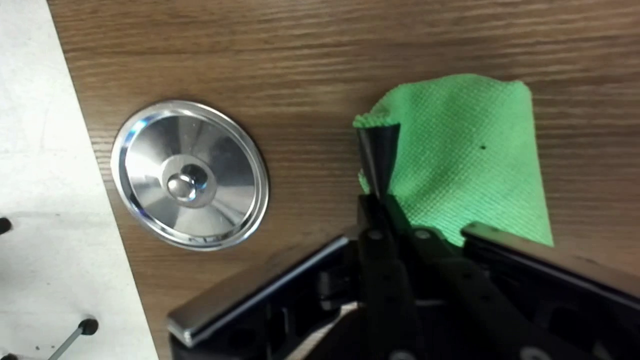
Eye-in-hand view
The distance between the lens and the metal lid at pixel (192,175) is 9.1 in.
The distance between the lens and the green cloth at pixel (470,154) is 6.5 in.
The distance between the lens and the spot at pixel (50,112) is 43.5 in.
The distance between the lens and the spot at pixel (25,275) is 55.3 in.
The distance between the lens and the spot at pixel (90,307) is 55.8 in.
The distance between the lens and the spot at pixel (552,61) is 7.2 in.
